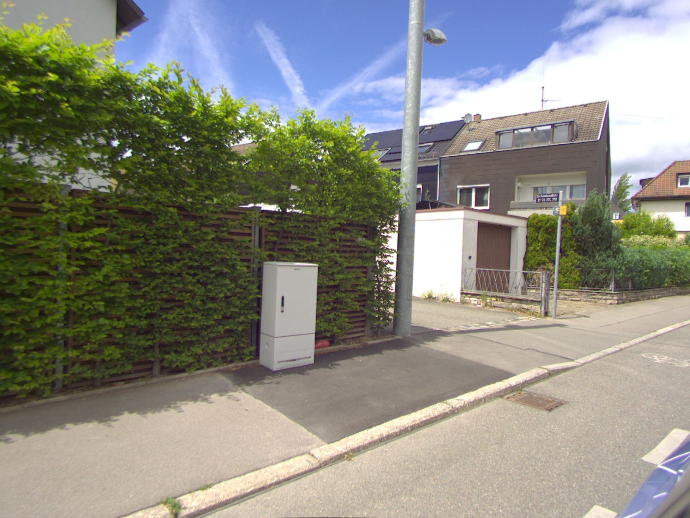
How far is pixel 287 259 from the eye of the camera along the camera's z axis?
18.2 feet

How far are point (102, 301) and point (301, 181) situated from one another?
259 cm

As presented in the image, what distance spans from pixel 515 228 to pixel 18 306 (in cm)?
1412

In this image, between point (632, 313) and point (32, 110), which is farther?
point (632, 313)

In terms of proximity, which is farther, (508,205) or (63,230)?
(508,205)

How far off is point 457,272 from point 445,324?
14.3ft

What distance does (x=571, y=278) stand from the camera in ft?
47.2

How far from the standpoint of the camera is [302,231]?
553 cm

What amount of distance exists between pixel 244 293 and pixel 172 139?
73.2 inches

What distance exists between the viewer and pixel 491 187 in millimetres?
24339

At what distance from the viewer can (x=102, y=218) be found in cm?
412

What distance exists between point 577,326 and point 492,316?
170 cm

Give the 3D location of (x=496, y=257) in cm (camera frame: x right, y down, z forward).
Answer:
(487, -6, 1404)

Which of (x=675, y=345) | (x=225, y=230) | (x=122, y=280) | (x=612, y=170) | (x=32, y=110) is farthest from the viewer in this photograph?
(x=612, y=170)

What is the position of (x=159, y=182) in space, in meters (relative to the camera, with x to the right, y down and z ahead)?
(-1.94, -0.77, 4.39)

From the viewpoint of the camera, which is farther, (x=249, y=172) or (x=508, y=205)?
(x=508, y=205)

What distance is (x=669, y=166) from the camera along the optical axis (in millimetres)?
43471

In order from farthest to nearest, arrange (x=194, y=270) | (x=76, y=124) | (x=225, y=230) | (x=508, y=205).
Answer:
(x=508, y=205) > (x=225, y=230) > (x=194, y=270) > (x=76, y=124)

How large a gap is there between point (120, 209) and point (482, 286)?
11.5 metres

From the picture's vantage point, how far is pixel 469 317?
9.55m

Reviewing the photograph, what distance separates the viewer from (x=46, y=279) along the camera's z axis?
362 centimetres

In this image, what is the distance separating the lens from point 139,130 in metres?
3.96

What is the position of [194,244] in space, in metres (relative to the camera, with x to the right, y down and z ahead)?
(-1.60, -0.15, 4.49)
